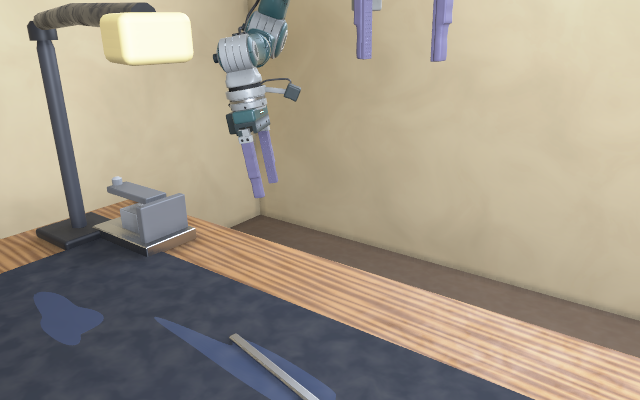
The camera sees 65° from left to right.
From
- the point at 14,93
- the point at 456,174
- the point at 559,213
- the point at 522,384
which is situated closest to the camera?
the point at 522,384

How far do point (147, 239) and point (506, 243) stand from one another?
1790 millimetres

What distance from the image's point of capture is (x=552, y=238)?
2253mm

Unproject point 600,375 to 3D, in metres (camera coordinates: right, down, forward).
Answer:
(0.407, 0.255, 0.735)

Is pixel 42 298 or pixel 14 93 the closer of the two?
pixel 42 298

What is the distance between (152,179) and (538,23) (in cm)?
195.1

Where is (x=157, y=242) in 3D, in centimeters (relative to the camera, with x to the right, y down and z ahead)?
(-36.4, 9.5, 113.5)

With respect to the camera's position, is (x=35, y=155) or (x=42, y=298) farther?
(x=35, y=155)

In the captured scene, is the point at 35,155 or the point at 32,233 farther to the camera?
the point at 35,155

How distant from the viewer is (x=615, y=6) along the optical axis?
1.876 metres

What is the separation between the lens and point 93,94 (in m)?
2.302

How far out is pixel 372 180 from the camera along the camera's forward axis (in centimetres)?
275.1

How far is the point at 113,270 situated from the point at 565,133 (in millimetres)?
1834

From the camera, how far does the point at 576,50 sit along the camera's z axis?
199.2cm

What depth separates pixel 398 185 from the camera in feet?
8.728

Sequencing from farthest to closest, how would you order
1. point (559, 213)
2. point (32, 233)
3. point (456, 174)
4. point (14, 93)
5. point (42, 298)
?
1. point (456, 174)
2. point (559, 213)
3. point (14, 93)
4. point (32, 233)
5. point (42, 298)

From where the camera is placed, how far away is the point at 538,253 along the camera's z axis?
7.578 feet

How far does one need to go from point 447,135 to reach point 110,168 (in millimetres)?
1624

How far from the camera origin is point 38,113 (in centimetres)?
212.7

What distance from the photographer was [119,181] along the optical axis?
1.231 metres

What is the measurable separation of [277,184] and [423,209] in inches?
39.58

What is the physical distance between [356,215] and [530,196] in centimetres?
96.8

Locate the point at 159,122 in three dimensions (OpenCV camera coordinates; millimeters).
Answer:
(-827, -399, 2611)
